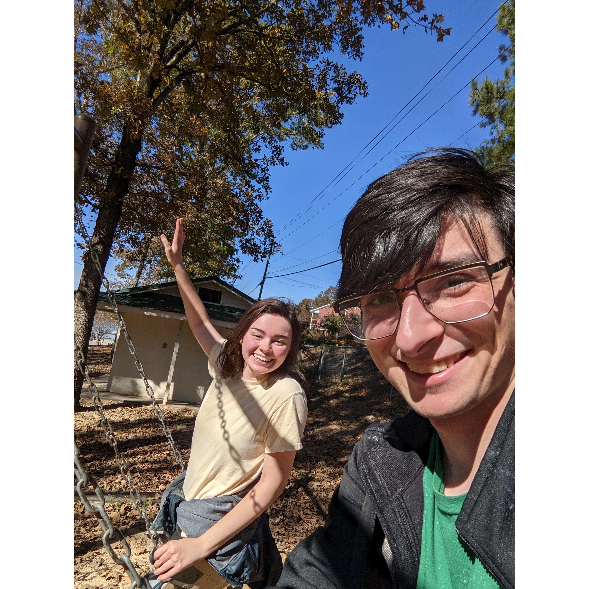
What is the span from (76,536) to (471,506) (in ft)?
13.3

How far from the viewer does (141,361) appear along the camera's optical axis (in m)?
11.1

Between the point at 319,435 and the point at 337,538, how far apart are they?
7427 mm

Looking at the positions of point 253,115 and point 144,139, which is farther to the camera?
point 144,139

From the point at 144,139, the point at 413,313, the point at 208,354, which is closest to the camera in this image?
the point at 413,313

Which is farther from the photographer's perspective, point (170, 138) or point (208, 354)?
point (170, 138)

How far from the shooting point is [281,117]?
6.46 m

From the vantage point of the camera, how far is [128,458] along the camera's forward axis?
18.9 ft

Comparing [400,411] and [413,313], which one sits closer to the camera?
[413,313]

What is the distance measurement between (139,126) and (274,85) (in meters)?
2.15

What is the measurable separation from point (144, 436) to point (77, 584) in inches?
173

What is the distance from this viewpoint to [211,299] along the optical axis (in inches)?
476

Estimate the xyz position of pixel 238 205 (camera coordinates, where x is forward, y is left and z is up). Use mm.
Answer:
(7805, 1224, 1937)

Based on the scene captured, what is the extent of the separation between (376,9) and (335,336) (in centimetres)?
1259

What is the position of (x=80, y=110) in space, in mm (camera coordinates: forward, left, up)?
(4266, 2551, 2200)

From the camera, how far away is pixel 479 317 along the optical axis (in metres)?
0.71

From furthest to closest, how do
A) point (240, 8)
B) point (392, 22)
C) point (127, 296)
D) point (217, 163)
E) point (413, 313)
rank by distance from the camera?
1. point (127, 296)
2. point (217, 163)
3. point (240, 8)
4. point (392, 22)
5. point (413, 313)

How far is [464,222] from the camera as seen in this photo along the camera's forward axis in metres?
0.77

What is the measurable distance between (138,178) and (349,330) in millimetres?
6985

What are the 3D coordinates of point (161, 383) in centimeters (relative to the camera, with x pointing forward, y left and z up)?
(1087, 405, -270)

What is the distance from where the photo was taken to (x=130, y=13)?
12.1 ft

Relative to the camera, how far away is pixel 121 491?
4.55m

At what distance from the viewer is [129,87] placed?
528 centimetres
